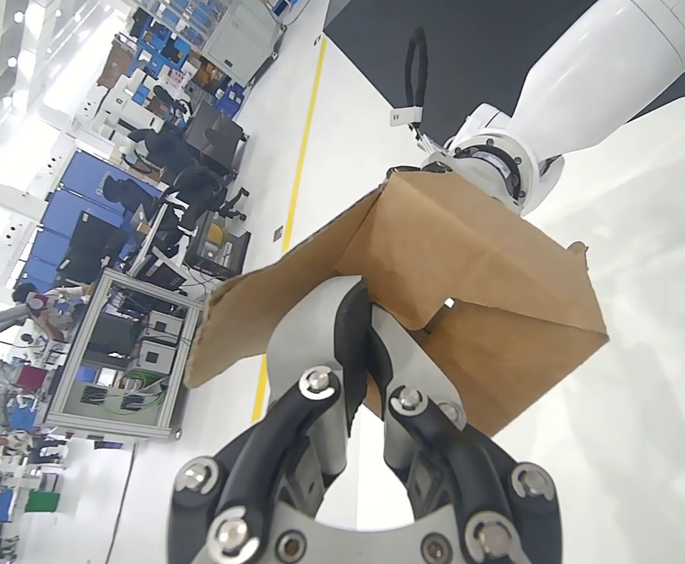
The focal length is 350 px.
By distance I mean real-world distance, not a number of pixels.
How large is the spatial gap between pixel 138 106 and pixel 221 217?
2.05m

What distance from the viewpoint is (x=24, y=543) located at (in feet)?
21.18

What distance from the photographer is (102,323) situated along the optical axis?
314.4 centimetres

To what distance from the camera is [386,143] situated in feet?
7.13

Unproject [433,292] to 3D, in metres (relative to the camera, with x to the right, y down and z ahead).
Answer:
(0.040, 0.005, 0.148)

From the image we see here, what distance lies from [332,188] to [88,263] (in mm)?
2121

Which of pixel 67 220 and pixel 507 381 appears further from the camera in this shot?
pixel 67 220

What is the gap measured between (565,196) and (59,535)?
7.17 metres

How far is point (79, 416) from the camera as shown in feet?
7.83

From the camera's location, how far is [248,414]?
211.0cm

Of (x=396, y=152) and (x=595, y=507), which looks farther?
(x=396, y=152)

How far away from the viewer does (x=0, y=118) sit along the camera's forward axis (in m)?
6.17

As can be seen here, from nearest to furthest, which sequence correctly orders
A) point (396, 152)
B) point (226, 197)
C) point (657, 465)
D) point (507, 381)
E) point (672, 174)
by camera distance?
point (507, 381), point (657, 465), point (672, 174), point (396, 152), point (226, 197)

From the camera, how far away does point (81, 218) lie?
2.63 m

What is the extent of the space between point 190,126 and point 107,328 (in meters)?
2.45

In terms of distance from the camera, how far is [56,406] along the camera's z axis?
230.9 centimetres

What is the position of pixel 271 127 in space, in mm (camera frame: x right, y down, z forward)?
(-808, -1761, 4044)

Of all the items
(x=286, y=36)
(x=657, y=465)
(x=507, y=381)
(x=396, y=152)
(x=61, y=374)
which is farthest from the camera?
(x=286, y=36)

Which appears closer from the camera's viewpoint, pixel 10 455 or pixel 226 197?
pixel 226 197

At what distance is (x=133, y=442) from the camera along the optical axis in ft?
11.56

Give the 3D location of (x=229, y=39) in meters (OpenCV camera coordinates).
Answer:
(-1.632, -3.504, 5.146)

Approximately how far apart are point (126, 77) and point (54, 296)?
2.74 meters

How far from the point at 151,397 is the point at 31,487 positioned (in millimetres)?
5504
